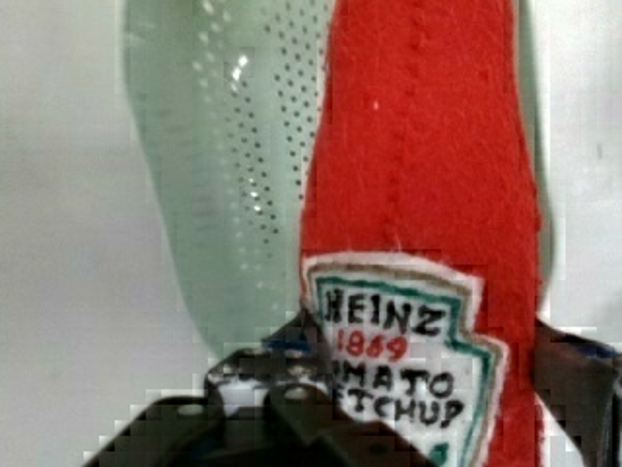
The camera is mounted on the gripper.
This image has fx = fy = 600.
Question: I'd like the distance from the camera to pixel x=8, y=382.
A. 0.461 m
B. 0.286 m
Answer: B

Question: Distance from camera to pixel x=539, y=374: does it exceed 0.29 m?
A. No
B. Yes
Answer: A

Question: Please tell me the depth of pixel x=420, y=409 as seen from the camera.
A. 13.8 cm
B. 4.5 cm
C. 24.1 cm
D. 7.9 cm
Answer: A

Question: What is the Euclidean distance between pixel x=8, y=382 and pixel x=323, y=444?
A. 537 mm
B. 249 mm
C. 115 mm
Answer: B

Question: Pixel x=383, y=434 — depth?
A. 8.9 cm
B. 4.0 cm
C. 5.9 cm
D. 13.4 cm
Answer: A

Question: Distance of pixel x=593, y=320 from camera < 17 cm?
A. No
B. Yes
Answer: A

